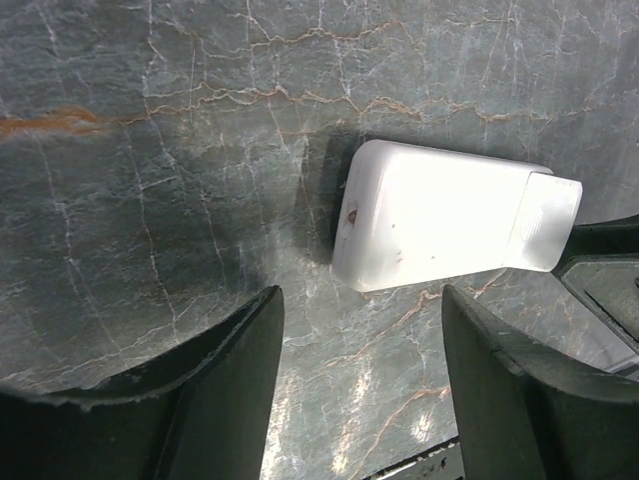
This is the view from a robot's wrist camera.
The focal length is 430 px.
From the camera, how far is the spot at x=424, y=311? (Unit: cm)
roughly 21.5 centimetres
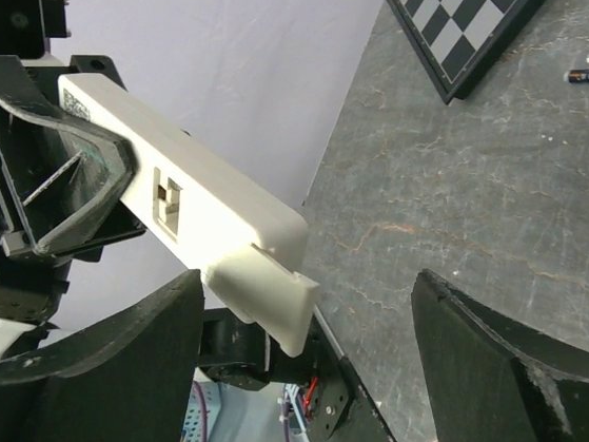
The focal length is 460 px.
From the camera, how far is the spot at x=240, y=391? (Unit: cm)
roughly 78.6 centimetres
